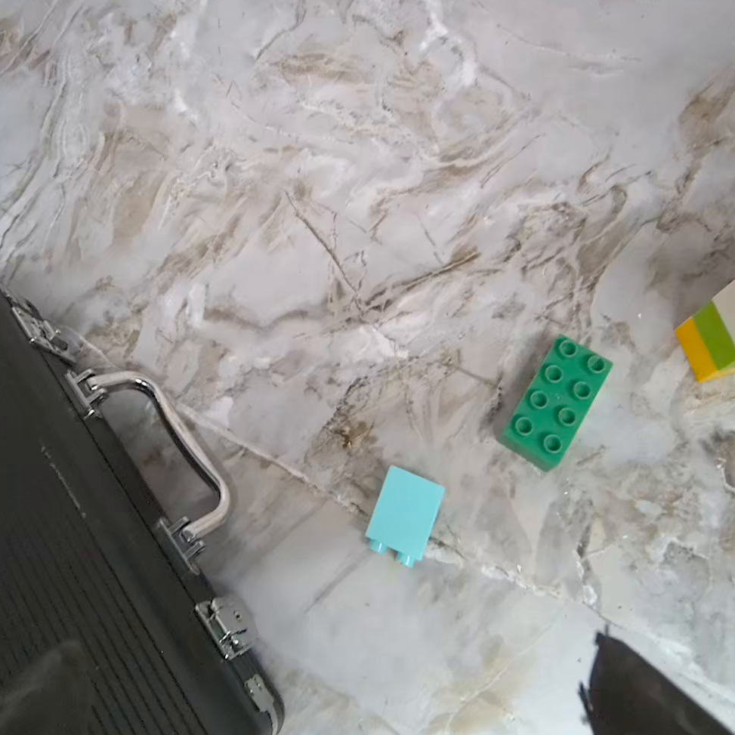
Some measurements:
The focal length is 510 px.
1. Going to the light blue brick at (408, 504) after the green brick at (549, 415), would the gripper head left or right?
Left
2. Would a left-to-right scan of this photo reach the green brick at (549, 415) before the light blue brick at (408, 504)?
No
